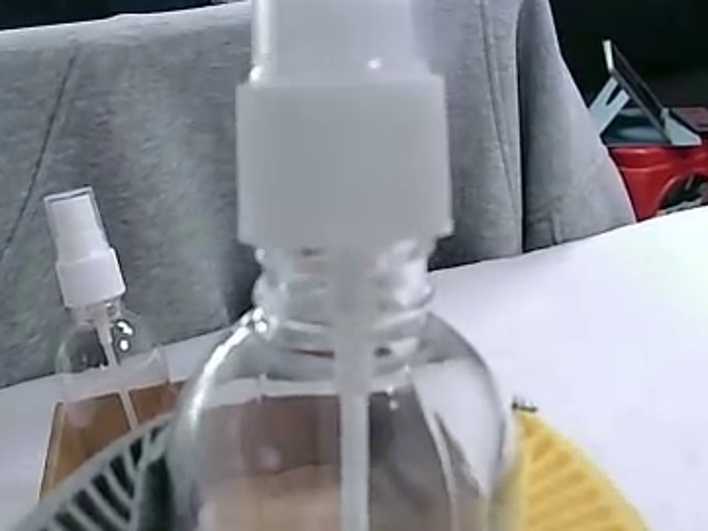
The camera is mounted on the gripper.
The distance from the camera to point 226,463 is 10 cm.
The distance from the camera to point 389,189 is 9 cm.
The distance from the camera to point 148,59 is 42 cm.
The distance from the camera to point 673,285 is 51 cm.
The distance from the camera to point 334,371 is 10 cm.
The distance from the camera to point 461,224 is 55 cm.
